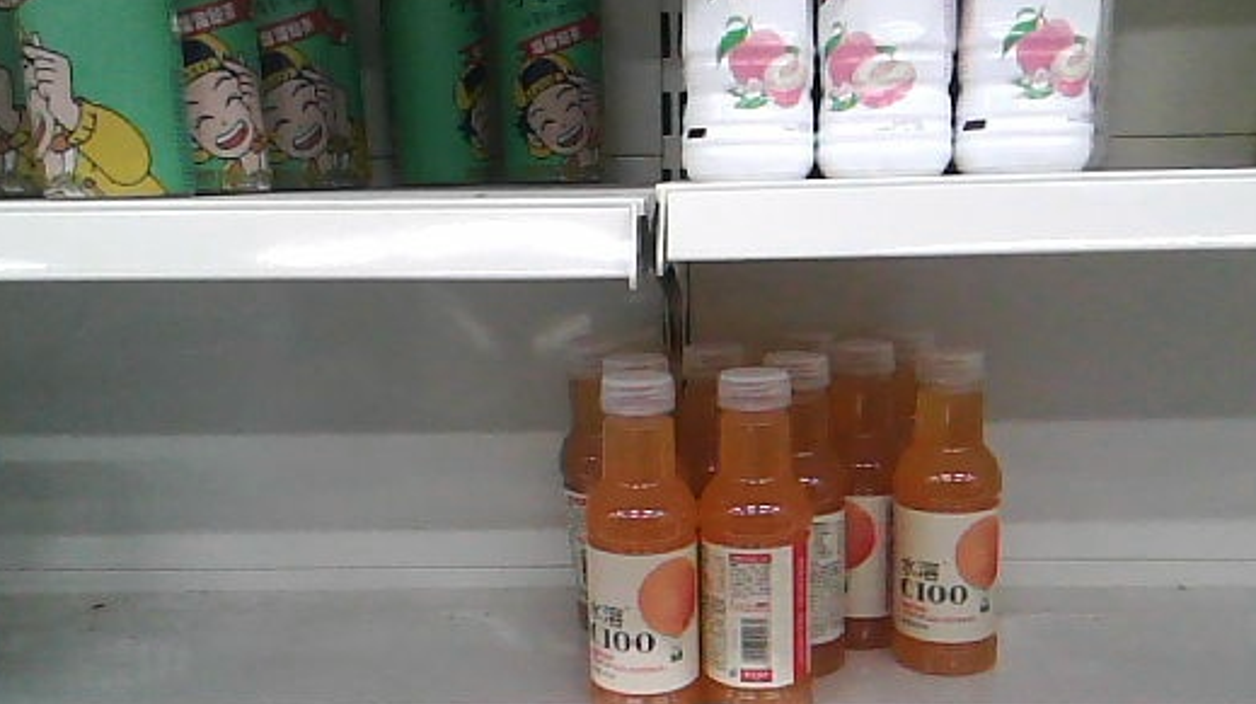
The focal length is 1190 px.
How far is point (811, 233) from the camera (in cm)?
47.5
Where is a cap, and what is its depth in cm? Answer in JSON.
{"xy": [761, 388], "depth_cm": 63.8}
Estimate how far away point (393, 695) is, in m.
0.72
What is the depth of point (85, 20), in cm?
50.5
